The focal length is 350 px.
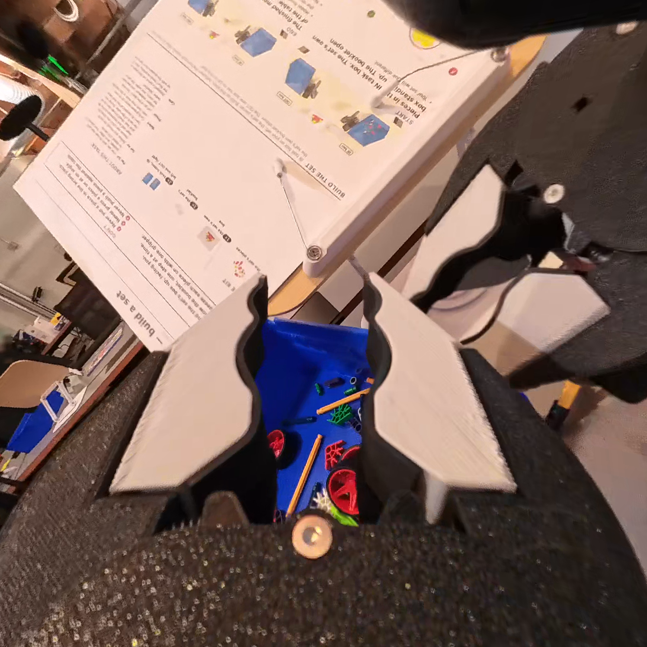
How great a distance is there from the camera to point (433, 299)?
0.169 metres

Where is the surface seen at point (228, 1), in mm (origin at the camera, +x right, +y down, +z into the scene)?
(-86, -290, 304)

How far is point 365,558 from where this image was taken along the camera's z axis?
5.0cm

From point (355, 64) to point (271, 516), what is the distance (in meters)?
0.416

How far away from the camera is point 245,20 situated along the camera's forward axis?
0.300 meters

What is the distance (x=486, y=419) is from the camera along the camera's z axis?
7.5cm

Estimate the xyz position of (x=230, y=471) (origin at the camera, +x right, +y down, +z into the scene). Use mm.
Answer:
(-18, 28, 68)

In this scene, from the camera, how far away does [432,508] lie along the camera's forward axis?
0.215 ft

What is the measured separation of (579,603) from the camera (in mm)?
49

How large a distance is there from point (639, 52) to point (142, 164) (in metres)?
0.340

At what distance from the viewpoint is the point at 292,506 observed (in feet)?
1.169

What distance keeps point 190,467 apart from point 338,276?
508mm

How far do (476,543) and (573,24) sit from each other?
7.5 centimetres

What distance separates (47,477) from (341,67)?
0.330 meters

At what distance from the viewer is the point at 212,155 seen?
0.298 meters

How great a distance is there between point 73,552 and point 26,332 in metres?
4.834

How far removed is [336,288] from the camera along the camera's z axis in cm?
54.7

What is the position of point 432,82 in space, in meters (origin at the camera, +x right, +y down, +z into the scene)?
(0.084, -0.188, 0.266)
